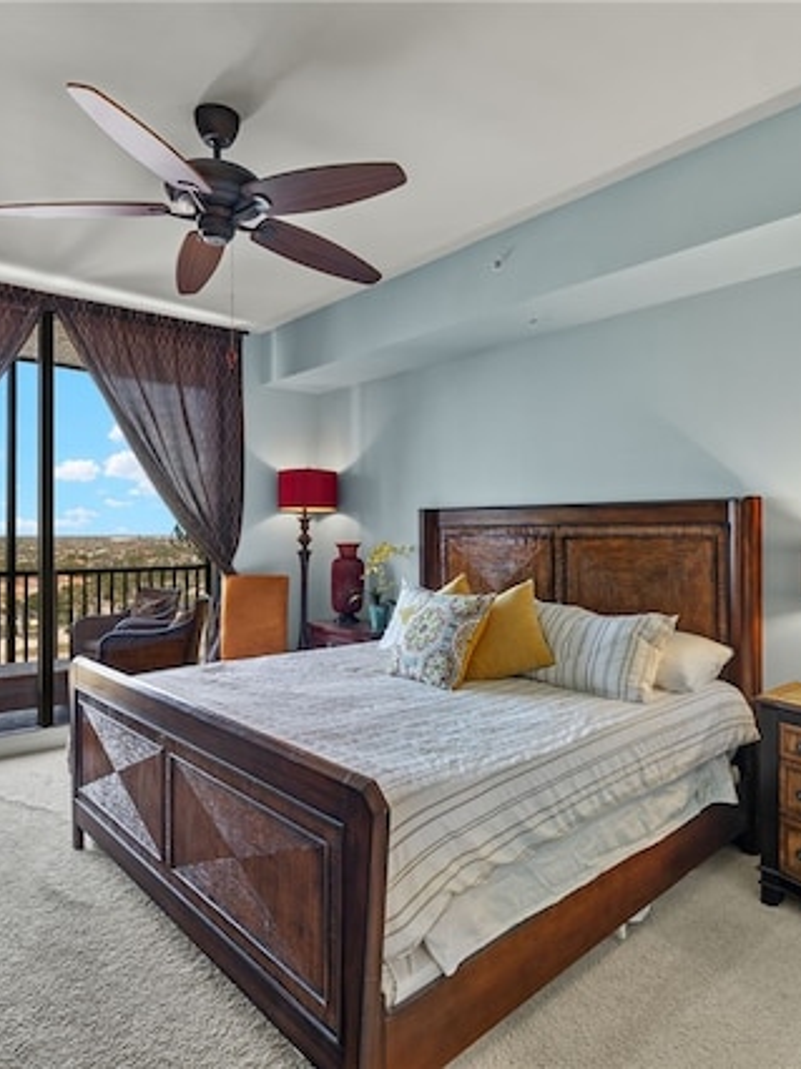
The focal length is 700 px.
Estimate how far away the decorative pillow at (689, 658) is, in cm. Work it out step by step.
Endpoints: (663, 645), (727, 665)
True span ≈ 28.0 cm
Apparent span = √((727 − 663)² + (665 − 645)²) = 67 px
Distance from the camera = focal length × true span / apparent span = 700 × 28.0 / 67 = 292.5 cm
